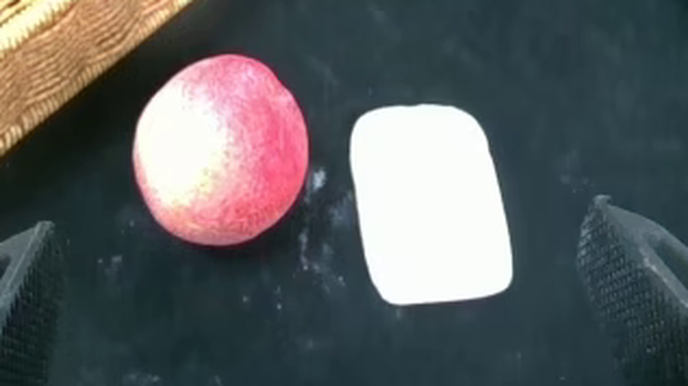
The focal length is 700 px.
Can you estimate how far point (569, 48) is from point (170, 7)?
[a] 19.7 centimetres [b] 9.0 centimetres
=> a
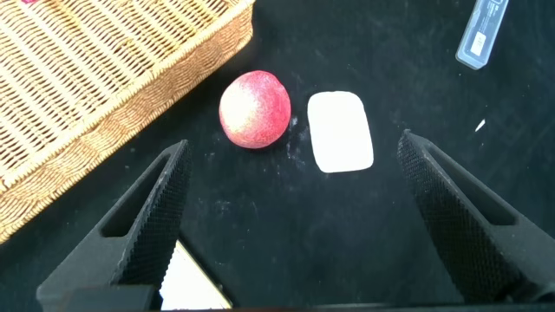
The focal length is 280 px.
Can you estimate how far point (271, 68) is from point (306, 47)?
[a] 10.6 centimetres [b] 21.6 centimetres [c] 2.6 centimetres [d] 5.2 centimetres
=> d
